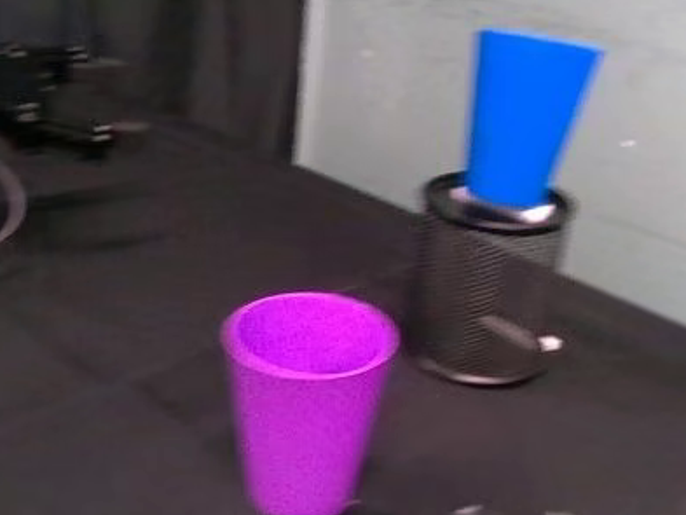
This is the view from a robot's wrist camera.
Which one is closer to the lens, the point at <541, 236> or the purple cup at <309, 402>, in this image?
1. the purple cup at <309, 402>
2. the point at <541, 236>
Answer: 1
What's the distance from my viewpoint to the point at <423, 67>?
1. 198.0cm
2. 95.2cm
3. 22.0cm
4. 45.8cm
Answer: 2
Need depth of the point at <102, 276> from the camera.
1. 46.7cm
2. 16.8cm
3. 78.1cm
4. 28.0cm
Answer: 1
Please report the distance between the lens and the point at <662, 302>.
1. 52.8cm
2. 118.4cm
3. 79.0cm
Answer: 3
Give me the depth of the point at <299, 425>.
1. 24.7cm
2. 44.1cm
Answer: 1
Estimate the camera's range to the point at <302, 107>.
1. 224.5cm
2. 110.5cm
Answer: 2
